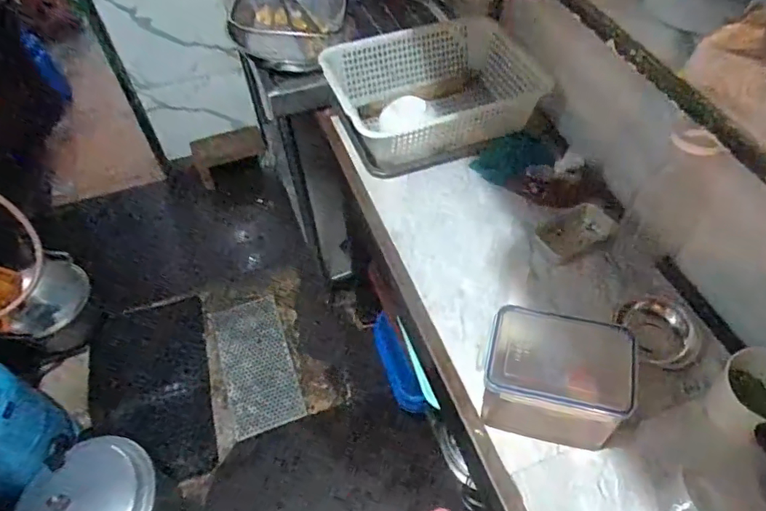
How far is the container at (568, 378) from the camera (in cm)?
69.1
